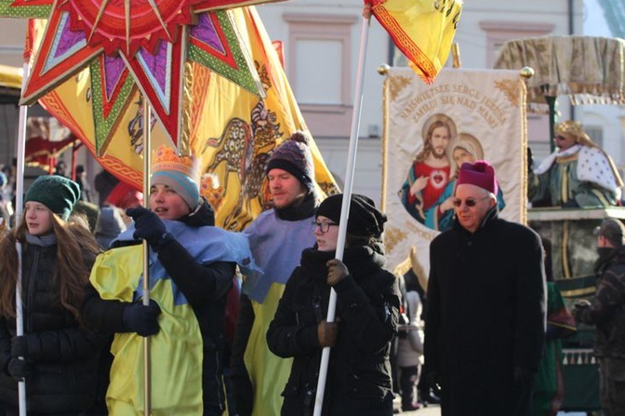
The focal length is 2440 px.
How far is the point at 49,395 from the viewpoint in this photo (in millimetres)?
11278

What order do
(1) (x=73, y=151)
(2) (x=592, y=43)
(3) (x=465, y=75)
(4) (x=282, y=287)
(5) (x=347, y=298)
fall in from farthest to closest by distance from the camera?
(1) (x=73, y=151)
(2) (x=592, y=43)
(3) (x=465, y=75)
(4) (x=282, y=287)
(5) (x=347, y=298)

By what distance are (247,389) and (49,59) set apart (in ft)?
6.19

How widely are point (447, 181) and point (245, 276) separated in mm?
6908

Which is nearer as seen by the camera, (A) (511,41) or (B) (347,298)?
(B) (347,298)

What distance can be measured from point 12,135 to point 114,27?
98.6ft

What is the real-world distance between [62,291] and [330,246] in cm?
137

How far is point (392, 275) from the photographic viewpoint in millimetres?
10858

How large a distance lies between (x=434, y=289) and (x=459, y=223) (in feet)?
1.36

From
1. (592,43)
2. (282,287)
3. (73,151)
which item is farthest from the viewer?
(73,151)

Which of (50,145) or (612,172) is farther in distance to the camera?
(50,145)

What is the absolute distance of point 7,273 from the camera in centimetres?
1151

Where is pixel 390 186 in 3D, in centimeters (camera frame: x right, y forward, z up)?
(61, 1914, 17)

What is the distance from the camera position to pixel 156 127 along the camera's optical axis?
57.7ft

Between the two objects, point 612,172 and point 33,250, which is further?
point 612,172

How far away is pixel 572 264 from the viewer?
68.8ft

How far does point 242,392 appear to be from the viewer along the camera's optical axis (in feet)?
39.3

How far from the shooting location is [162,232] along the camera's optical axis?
10367 millimetres

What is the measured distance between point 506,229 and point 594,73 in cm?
1059

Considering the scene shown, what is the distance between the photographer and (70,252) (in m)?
11.6

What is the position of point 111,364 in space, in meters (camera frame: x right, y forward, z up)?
(-0.98, 11.90, -0.76)

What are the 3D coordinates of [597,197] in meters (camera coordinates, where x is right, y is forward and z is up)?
(2.50, 21.35, 0.09)

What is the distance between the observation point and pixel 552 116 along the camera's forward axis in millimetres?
23301
